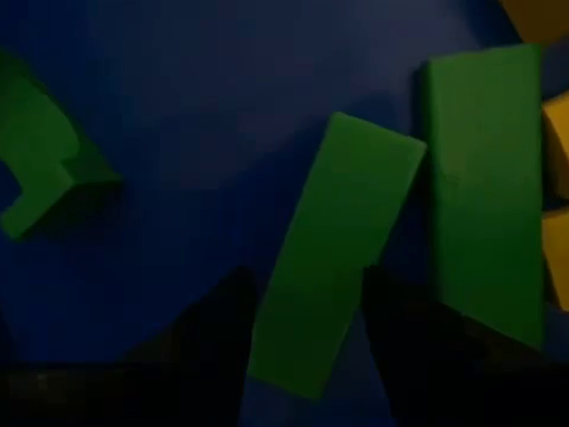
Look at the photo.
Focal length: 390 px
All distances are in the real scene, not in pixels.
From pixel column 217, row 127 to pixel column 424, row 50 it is 7.3cm.
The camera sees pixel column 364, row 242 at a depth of 11.1cm.
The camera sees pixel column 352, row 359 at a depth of 13.6cm.
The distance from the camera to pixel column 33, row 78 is 14.0cm.
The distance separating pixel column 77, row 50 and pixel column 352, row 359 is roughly 15.1cm.
